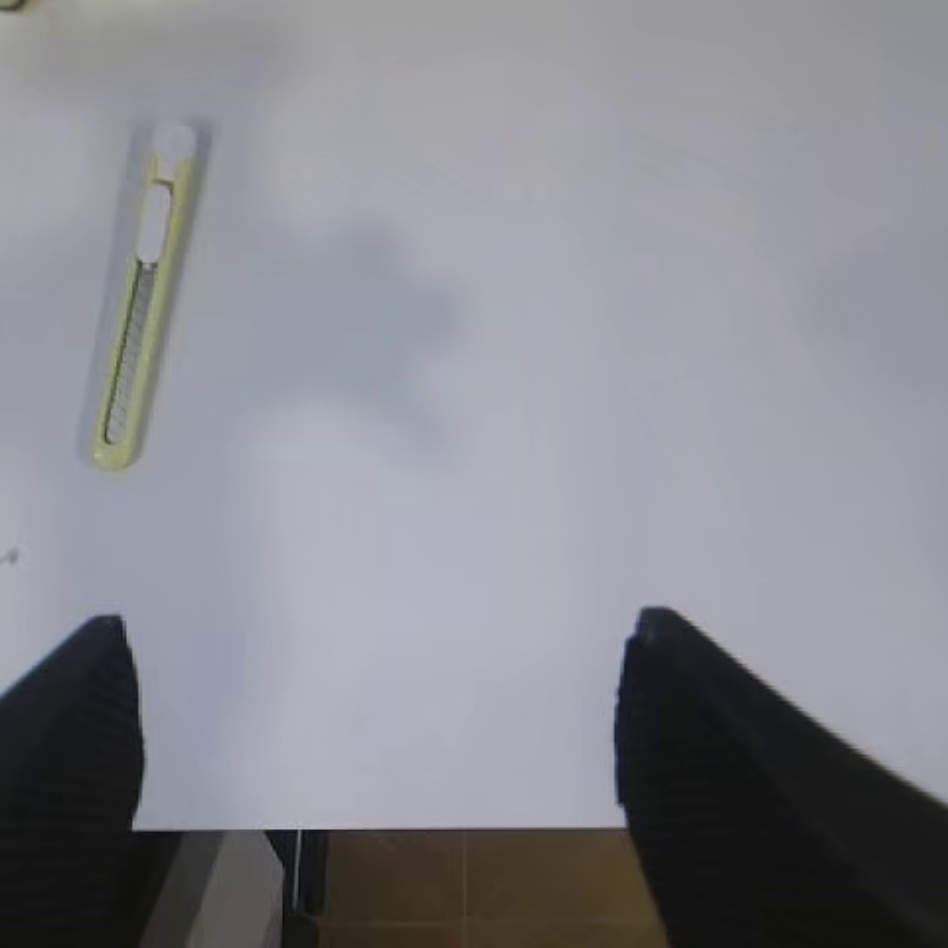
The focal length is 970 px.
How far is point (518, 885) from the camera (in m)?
1.12
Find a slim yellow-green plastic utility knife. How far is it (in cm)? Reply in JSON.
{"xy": [166, 192], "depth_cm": 34.4}
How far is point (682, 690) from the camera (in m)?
0.10
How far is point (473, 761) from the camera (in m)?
0.35
